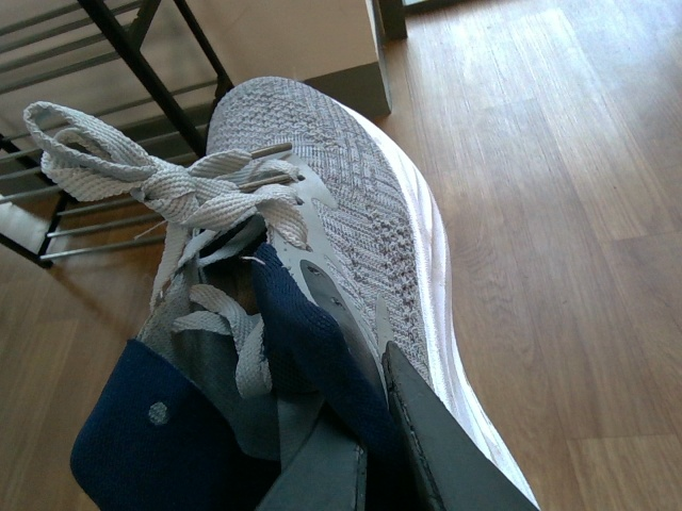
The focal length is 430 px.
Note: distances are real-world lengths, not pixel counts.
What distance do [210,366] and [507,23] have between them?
3.520ft

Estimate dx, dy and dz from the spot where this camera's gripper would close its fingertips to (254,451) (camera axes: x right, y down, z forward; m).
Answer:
(-0.030, 0.025, 0.005)

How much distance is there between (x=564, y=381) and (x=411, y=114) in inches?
22.02

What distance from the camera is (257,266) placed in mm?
94

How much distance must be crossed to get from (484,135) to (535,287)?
0.314 meters

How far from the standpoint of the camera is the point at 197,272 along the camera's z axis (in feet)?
0.392

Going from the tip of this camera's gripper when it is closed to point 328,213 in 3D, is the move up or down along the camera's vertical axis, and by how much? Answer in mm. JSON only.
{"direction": "up", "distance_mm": 38}

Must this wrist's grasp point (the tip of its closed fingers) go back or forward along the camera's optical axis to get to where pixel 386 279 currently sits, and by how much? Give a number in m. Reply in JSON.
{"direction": "forward", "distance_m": 0.033}

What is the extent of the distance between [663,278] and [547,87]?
1.391 feet

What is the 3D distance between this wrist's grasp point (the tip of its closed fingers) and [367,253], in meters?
0.041

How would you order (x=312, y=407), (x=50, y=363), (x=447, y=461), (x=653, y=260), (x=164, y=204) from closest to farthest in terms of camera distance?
1. (x=447, y=461)
2. (x=312, y=407)
3. (x=164, y=204)
4. (x=653, y=260)
5. (x=50, y=363)

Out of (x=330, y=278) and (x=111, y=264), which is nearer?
(x=330, y=278)

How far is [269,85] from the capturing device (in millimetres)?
197

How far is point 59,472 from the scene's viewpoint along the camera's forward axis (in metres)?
0.666

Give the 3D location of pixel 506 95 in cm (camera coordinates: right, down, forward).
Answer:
(31.7, -31.8, 80.8)

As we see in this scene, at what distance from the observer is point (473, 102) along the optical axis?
2.685 ft

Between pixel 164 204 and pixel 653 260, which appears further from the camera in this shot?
pixel 653 260

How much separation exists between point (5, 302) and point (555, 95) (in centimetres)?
119.1

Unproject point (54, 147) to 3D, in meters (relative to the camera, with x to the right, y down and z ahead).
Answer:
(-0.065, -0.026, 0.095)

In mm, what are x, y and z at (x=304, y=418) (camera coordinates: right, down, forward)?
(-8, 32, 86)

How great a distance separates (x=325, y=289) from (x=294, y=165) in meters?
0.075

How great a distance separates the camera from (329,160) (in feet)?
0.519

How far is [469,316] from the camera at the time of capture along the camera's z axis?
1.967 ft

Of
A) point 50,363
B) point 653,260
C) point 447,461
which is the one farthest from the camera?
point 50,363

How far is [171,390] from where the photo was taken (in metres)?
0.107

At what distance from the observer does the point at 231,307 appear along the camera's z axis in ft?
0.370
